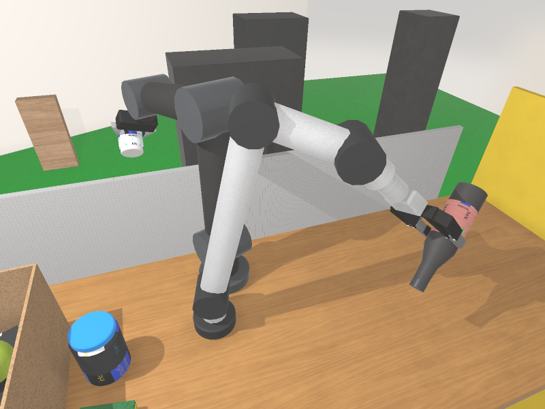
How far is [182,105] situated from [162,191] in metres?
0.449

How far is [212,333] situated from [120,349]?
0.614 ft

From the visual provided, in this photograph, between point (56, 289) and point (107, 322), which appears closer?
point (107, 322)

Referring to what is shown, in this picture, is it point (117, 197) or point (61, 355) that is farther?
point (117, 197)

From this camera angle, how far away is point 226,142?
66.9 cm

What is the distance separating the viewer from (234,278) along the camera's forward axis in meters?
0.889

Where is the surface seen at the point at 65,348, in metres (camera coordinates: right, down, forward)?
(-0.434, 0.302, 0.727)

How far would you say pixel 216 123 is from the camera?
2.022ft

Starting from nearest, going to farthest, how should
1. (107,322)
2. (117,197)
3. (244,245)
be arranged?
1. (107,322)
2. (244,245)
3. (117,197)

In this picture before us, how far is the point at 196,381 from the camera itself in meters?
0.709

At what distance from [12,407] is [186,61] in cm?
145.8

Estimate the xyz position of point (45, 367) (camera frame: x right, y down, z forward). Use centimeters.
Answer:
(-39.9, 28.7, 61.2)

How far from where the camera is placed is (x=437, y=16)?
2020mm

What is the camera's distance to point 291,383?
71.1cm

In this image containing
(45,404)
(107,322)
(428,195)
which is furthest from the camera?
(428,195)

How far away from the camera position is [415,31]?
2.100 metres

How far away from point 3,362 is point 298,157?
874 mm

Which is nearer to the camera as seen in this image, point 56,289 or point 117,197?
point 56,289

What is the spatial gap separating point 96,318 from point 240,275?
34.6 centimetres

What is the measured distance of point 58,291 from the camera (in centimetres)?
88.5

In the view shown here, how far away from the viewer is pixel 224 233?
2.056 feet

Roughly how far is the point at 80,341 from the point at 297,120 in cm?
54.9

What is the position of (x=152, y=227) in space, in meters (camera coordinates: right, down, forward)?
(-0.376, 0.071, 1.085)
